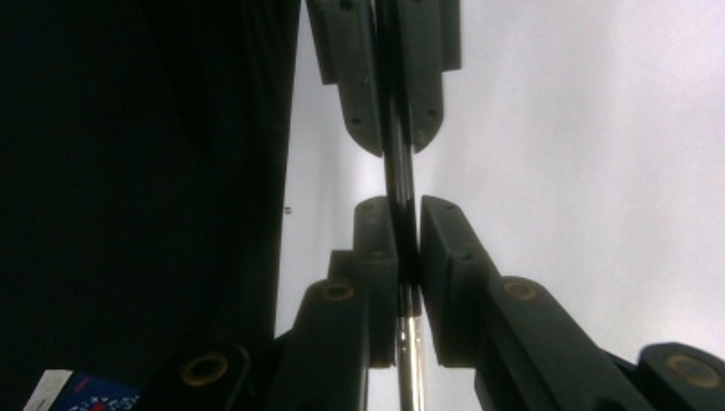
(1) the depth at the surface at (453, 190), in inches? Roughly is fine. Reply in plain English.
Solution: The z-distance from the camera to the surface at (453, 190) is 7 inches.
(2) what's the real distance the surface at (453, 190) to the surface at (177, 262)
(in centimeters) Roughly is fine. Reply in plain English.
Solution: The real-world distance between the surface at (453, 190) and the surface at (177, 262) is approximately 16 centimeters.
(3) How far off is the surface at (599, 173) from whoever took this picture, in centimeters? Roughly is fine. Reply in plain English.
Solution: The range from the camera to the surface at (599, 173) is 17 centimeters.
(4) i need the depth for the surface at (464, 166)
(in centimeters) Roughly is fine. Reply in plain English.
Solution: Looking through the camera, the surface at (464, 166) is about 17 centimeters away.
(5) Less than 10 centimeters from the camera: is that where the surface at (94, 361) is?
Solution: no
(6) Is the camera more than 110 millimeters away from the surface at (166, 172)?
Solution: yes
